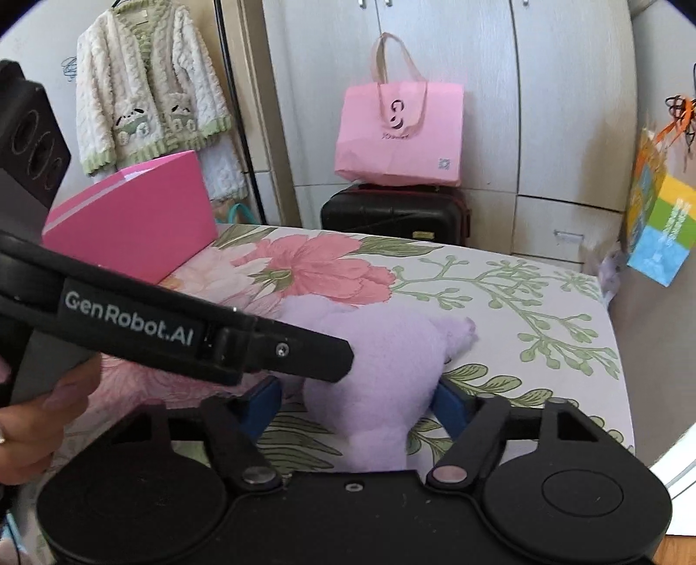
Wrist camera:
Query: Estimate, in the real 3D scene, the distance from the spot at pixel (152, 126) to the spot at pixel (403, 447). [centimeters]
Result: 110.7 cm
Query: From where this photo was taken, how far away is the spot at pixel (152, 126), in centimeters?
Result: 75.7 cm
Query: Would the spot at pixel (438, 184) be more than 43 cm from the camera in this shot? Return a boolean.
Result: true
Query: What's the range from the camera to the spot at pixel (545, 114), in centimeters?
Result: 60.4 cm
